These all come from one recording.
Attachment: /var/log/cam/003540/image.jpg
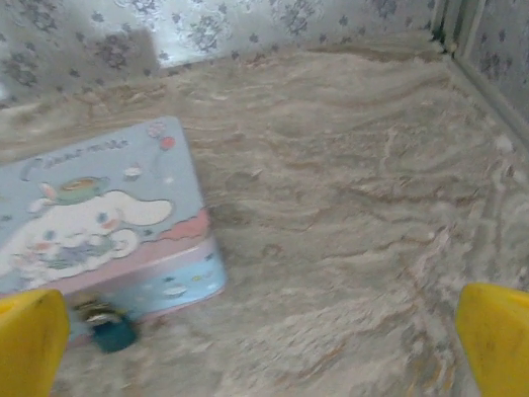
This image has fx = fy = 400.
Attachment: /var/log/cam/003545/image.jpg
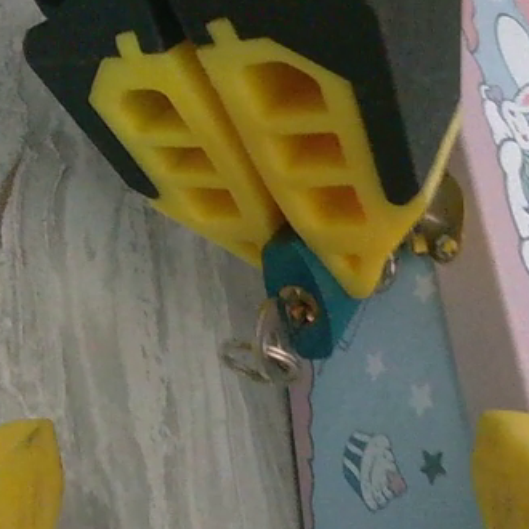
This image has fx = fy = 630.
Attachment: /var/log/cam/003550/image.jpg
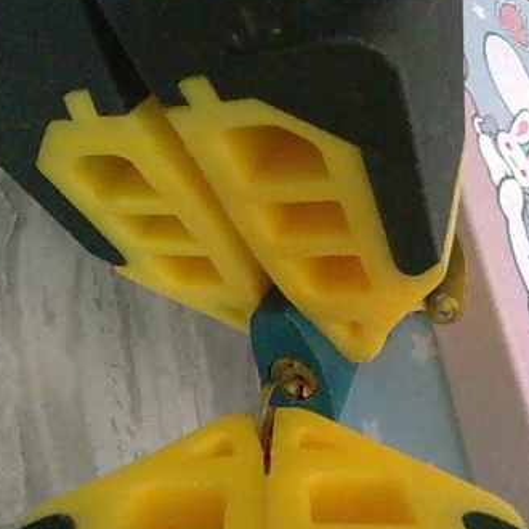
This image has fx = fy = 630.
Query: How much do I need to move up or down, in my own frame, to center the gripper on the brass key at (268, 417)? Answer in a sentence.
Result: To bring the jaws onto the brass key at (268, 417) vertically in the wrist view, the gripper should travel 0.7 centimetres up.
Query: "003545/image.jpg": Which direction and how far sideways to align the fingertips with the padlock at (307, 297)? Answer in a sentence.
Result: Lining my fingers up with the padlock at (307, 297) takes a sideways move of 0.8 centimetres right.
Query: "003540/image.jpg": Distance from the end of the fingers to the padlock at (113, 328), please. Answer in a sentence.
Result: The straight-line distance between the gripper tips and the padlock at (113, 328) is 20.7 centimetres.
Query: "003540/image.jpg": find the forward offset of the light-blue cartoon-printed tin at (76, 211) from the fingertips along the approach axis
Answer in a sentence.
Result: The light-blue cartoon-printed tin at (76, 211) lies ahead of the gripper tips, along the gripper axis, by 15.7 centimetres.
